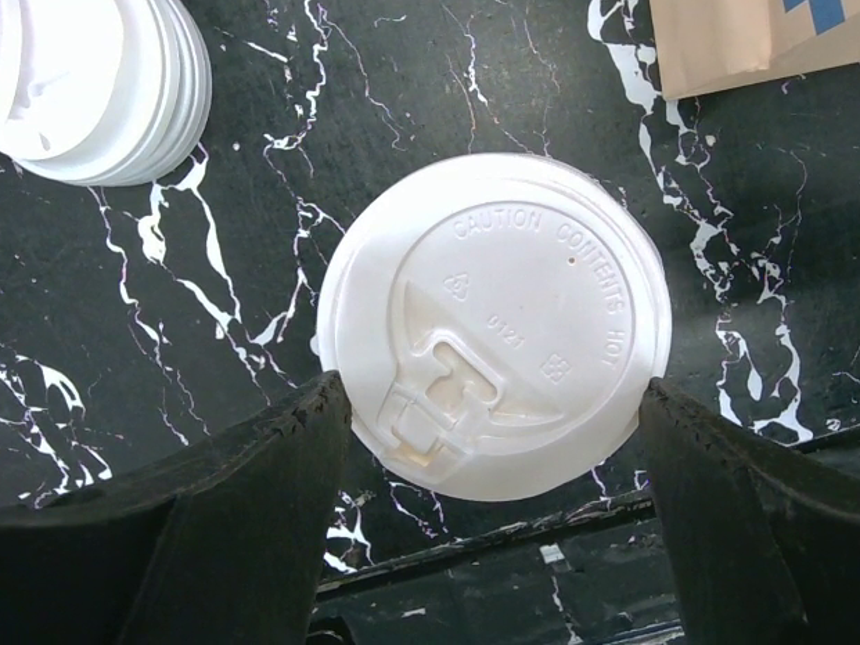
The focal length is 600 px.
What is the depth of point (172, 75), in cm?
22.5
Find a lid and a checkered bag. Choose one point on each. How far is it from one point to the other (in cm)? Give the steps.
Lid: at (495, 319), depth ≈ 14.2 cm
Checkered bag: at (748, 32), depth ≈ 17.5 cm
Gap across the image ≈ 11.3 cm
Depth gap = 17.5 - 14.2 = 3.3 cm
Distance = sqrt(gap across the image^2 + depth gap^2) = sqrt(11.3^2 + 3.3^2) = 11.8 cm
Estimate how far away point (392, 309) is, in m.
0.14
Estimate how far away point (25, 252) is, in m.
0.27
